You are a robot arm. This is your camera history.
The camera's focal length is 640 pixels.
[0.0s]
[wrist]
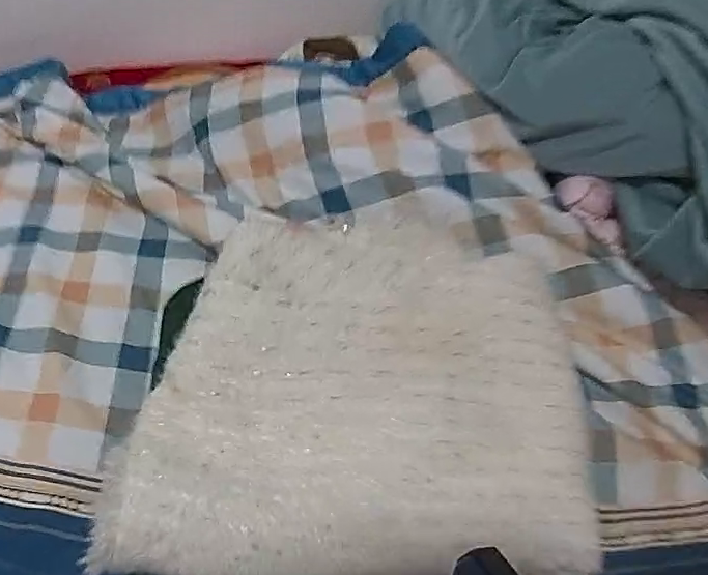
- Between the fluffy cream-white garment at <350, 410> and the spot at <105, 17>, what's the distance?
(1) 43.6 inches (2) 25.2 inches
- (2) 25.2 inches
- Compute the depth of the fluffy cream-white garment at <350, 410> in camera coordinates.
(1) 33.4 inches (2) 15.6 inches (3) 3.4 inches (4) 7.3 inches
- (2) 15.6 inches
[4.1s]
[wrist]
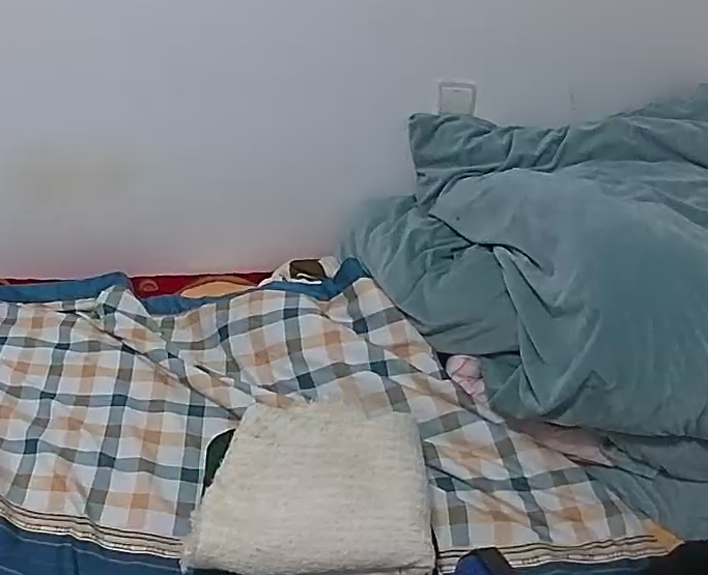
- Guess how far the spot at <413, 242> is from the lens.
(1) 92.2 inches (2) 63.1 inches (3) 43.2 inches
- (3) 43.2 inches
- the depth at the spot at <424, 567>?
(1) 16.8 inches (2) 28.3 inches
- (2) 28.3 inches
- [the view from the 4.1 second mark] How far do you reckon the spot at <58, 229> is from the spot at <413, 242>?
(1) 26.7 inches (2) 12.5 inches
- (1) 26.7 inches
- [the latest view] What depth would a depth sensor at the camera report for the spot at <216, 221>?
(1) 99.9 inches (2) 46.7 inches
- (2) 46.7 inches
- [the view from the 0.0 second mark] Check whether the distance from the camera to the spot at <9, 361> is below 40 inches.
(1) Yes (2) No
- (1) Yes
